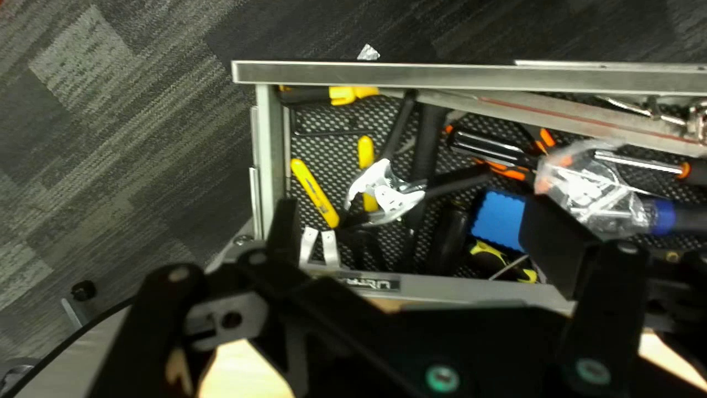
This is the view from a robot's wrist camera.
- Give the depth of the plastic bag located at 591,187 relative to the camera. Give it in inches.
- Looks like 15.4 in.
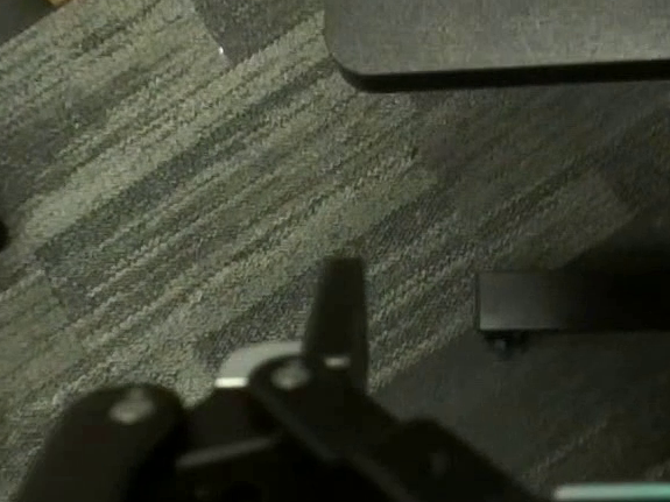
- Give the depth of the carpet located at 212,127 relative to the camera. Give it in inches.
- Looks like 59.0 in.
